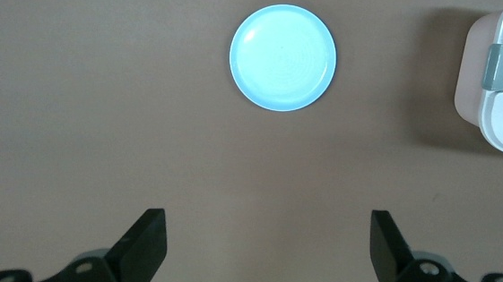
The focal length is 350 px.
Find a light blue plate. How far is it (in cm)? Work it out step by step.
Pixel: (282, 57)
Edge pixels: (229, 58), (336, 58)
Size in pixels = 336 - 229 = 107 px
True size ≈ 18.7 cm
Distance = focal length · true size / size in pixels = 350 · 18.7 / 107 = 61.2 cm
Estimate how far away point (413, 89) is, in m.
0.636
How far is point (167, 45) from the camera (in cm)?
61.9
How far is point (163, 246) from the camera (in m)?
0.150
